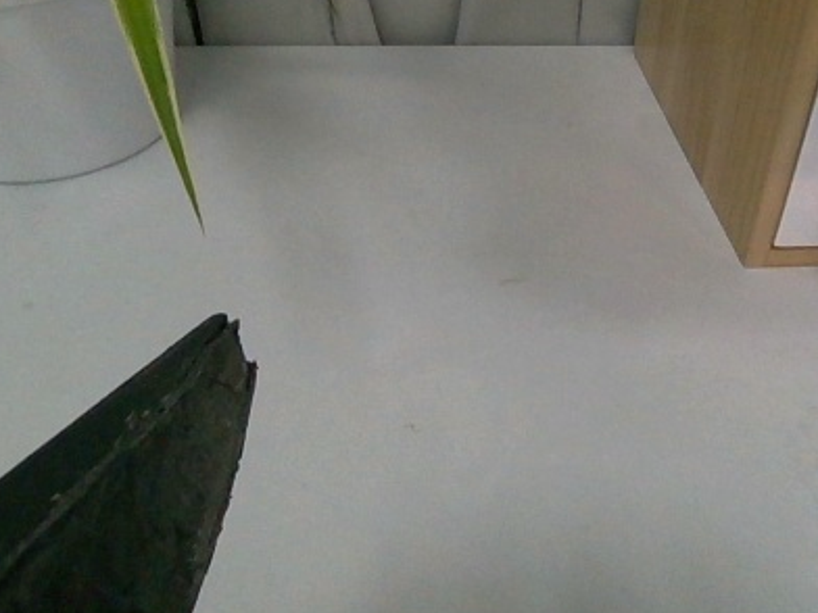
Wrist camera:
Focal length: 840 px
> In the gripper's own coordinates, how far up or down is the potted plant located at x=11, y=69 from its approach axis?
It's 9.5 cm down.
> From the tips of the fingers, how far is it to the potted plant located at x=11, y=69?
42.2 cm, roughly.
